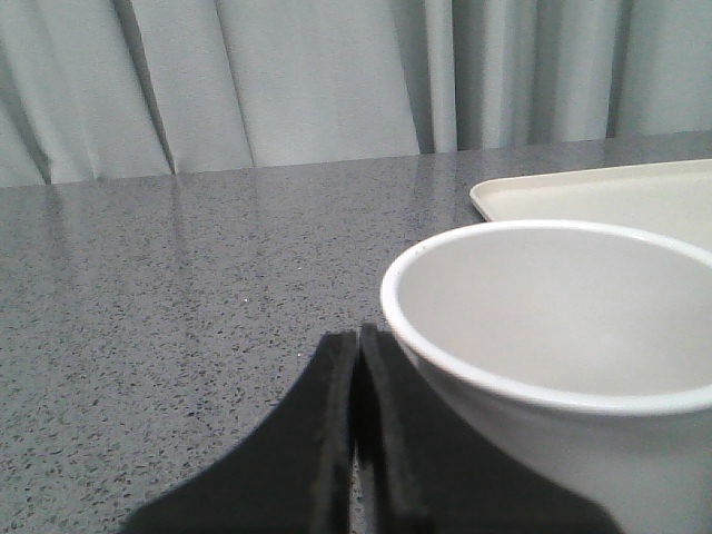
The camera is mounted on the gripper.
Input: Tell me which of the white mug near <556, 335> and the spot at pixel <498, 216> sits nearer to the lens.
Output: the white mug near <556, 335>
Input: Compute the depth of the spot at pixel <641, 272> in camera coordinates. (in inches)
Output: 6.6 in
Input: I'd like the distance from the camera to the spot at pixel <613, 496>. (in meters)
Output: 0.111 m
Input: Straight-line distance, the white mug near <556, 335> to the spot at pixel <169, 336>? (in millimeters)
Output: 203 mm
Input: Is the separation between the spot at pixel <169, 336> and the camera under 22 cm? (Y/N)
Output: N
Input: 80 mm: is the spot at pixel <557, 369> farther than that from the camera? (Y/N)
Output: Y
